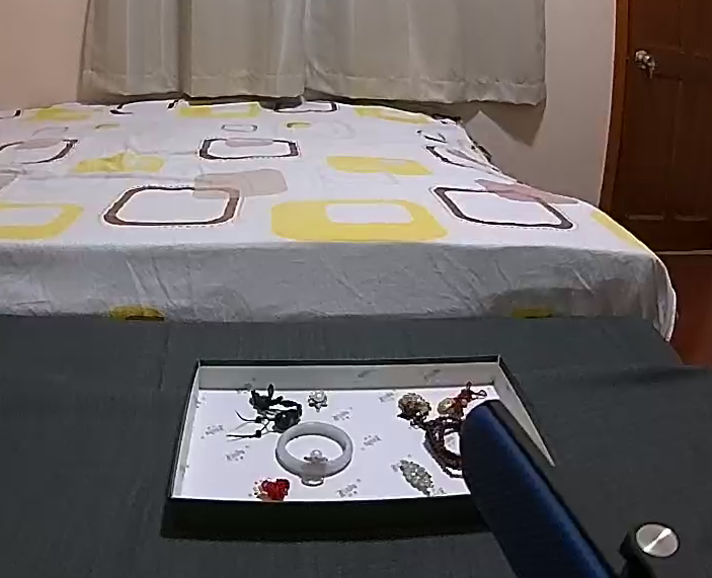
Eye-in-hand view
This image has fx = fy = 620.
Is the distance from the camera to the spot at pixel (566, 481) greater than the distance to the spot at pixel (75, 187)? Yes or no?
No.
From the viewpoint of this shot, is the spot at pixel (212, 296) under 400 mm away? Yes or no?
No.
Depth estimate for the spot at pixel (126, 189), please.
1084 mm.
What distance separates the spot at pixel (212, 296) from the spot at pixel (566, 481)?
781 mm.
The spot at pixel (334, 25) is less than 1000 mm from camera, true? Yes or no?
No.
For this image, determine the depth of the spot at pixel (579, 189).
2473 mm.
Could you tell me how far apart the spot at pixel (552, 530) and the spot at pixel (75, 187) really are?
1168 mm.
